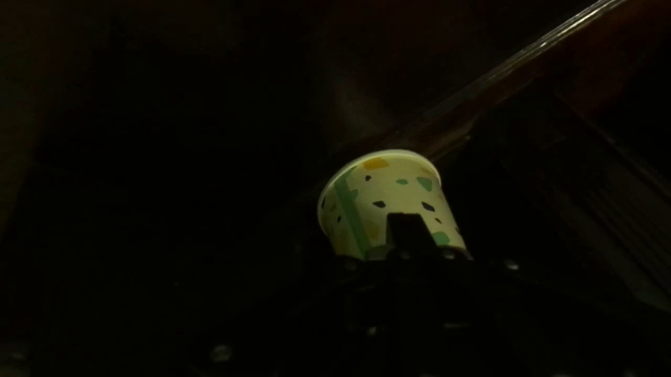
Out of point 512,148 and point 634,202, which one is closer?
point 634,202

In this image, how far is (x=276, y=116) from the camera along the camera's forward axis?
0.21m

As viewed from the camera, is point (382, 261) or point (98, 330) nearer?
point (382, 261)

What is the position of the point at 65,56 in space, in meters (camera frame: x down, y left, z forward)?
(-0.055, 0.110, 0.155)

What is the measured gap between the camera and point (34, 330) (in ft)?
0.46

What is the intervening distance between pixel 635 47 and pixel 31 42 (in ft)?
1.04

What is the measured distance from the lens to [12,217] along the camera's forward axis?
165mm

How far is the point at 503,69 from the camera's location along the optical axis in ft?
0.74

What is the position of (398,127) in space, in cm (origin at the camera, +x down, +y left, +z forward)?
(-4.0, -3.8, 24.0)

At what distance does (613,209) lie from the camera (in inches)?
7.16

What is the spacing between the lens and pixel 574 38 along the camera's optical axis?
22.0cm

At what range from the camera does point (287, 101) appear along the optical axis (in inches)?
7.97

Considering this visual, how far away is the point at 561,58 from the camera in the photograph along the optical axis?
228 mm

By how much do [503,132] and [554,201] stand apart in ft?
0.17

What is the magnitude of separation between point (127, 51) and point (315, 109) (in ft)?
0.30

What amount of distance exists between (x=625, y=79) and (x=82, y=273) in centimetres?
33.5

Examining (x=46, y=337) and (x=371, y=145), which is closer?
(x=46, y=337)
